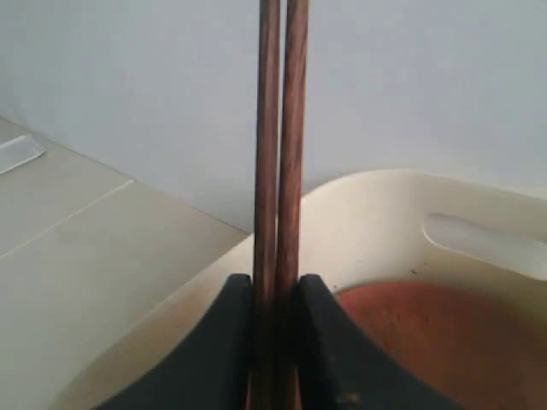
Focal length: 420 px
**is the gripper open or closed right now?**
Closed, or nearly so

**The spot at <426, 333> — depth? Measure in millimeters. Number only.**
251

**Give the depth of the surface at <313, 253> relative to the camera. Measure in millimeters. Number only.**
272

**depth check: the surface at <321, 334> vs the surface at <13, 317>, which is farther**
surface at <13, 317>

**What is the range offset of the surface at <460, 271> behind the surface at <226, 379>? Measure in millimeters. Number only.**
193

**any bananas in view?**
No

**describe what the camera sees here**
Two long thin dark brown sticks run up the middle of the view from black gripper fingertips, with a cream-coloured container with a handle slot and something reddish-brown inside it behind them, against a pale wall.

